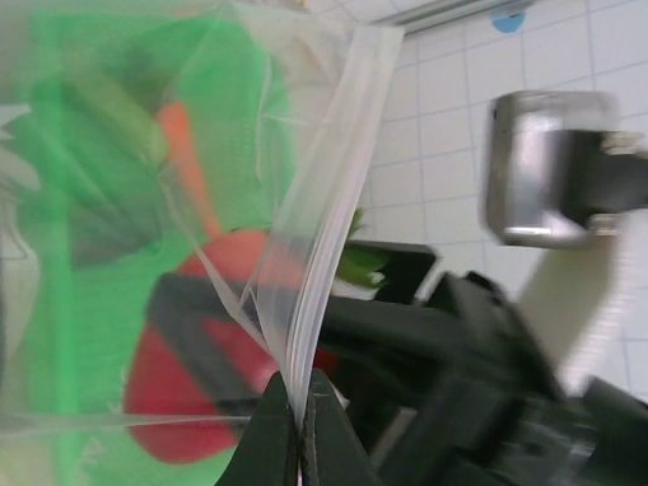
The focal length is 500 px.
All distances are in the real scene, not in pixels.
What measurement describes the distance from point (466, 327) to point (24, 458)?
0.972 feet

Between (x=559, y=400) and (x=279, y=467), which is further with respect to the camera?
(x=559, y=400)

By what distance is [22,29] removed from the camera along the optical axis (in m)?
0.299

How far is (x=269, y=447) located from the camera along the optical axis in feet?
0.217

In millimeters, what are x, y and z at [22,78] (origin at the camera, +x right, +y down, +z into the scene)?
(-192, -105, 300)

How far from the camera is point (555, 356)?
0.430 ft

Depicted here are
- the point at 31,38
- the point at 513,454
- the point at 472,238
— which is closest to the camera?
the point at 513,454

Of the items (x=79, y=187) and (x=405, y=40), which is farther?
(x=405, y=40)

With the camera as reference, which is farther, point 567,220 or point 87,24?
point 87,24

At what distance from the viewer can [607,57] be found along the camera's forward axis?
70.0cm

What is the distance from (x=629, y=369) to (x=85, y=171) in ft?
2.235

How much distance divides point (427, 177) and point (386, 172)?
0.071 metres

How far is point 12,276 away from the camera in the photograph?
0.961 ft

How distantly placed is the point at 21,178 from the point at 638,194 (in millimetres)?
321

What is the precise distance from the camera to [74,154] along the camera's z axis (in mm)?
316

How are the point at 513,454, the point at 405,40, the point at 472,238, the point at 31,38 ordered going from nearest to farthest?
the point at 513,454
the point at 31,38
the point at 472,238
the point at 405,40

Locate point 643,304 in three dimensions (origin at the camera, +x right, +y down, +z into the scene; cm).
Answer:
(40.7, 7.8, 66.3)

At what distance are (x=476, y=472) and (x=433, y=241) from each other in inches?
27.72

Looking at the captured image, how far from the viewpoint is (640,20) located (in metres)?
0.683

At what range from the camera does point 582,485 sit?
13.0 centimetres

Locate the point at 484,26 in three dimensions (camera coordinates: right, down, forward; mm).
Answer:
(251, -340, 783)

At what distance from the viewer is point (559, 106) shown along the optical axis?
12.2 centimetres

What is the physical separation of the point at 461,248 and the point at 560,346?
0.662m
